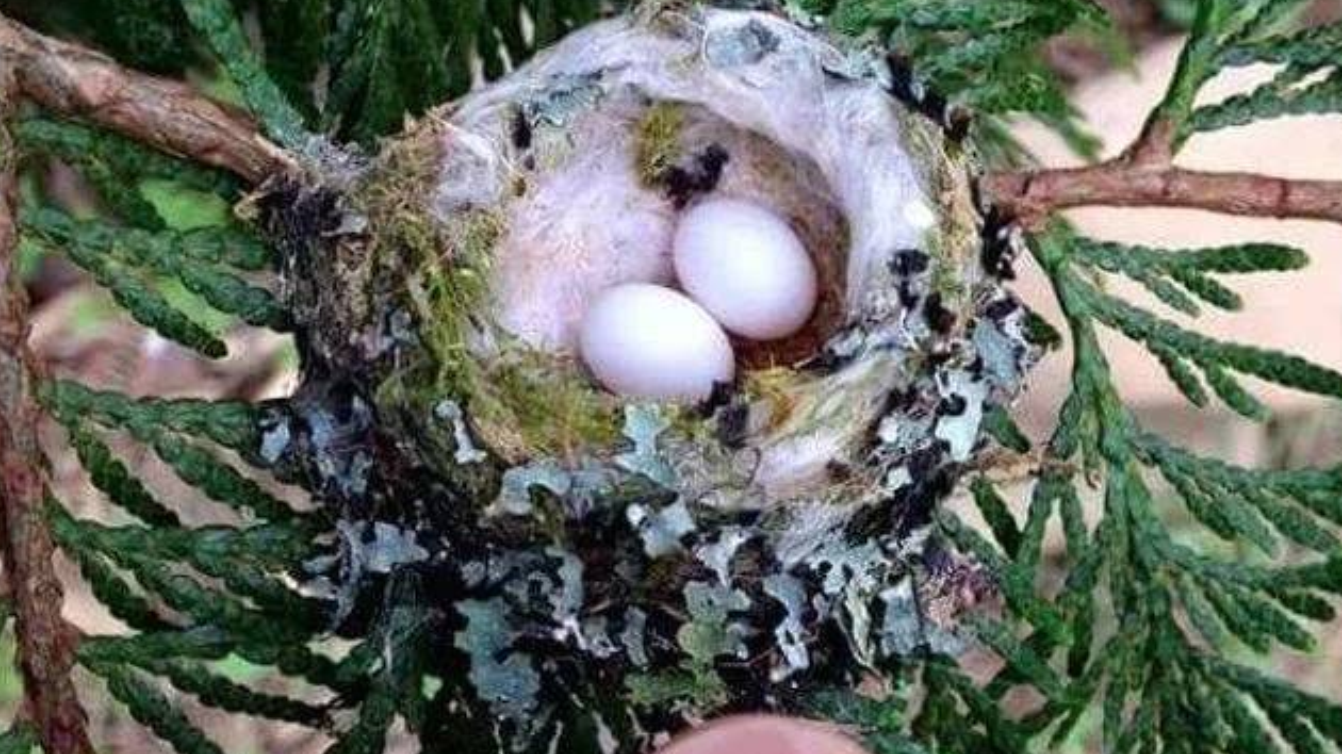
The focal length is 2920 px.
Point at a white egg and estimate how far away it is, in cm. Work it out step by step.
Location: (655, 346)
Edge pixels: (582, 322), (733, 371)
Span in the image = √((733 - 582)² + (371 - 322)²) = 159 px
Real span ≈ 1.2 cm
Depth = focal length × real span / span in the image = 2920 × 1.2 / 159 = 22.0 cm
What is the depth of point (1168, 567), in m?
0.21
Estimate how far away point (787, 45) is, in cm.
20.8
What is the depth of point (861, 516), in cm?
19.9
